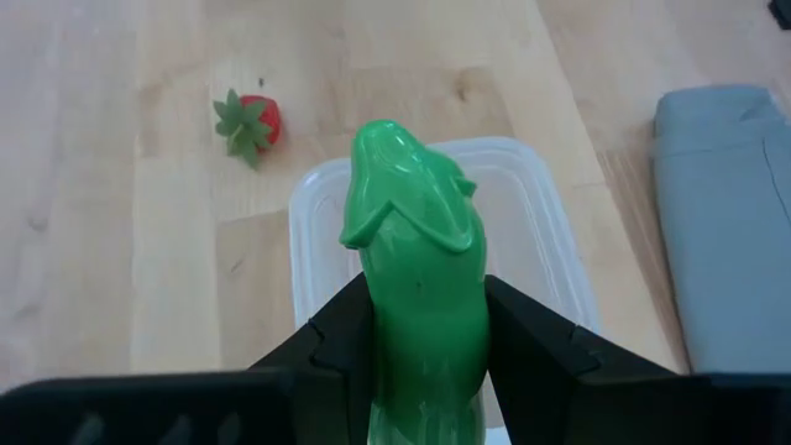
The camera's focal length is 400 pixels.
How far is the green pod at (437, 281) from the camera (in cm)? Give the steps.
Physical size ≈ 2.6 cm
Endpoints: (367, 284), (485, 280)
Apparent size = √((485 - 367)² + (284 - 280)²) = 118 px
Distance = focal length · physical size / apparent size = 400 · 2.6 / 118 = 8.8 cm
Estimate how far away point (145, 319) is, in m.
0.216
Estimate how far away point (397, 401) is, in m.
0.092
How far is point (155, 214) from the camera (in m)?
0.236
